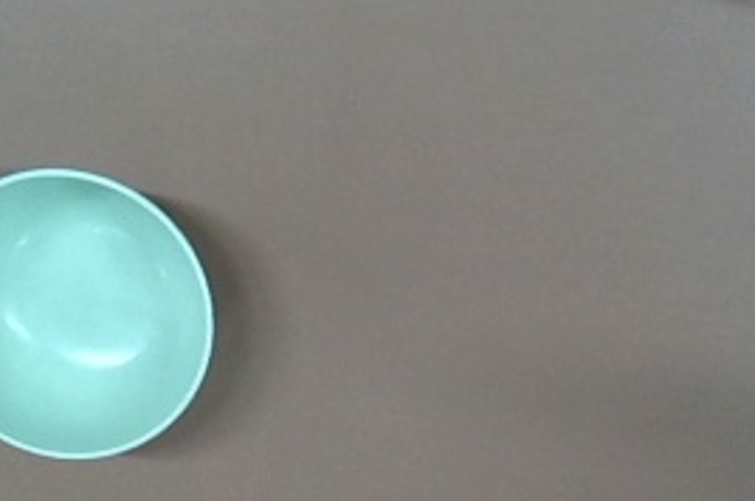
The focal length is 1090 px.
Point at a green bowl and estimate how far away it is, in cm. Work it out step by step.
Pixel: (63, 296)
Edge pixels: (66, 170), (66, 457)
Span in pixels = 457 - 170 = 287 px
True span: about 13.4 cm
Depth = focal length * true span / span in pixels = 1090 * 13.4 / 287 = 50.9 cm
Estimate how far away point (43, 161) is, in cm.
52.5
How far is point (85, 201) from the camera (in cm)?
51.1
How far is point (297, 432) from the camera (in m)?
0.564
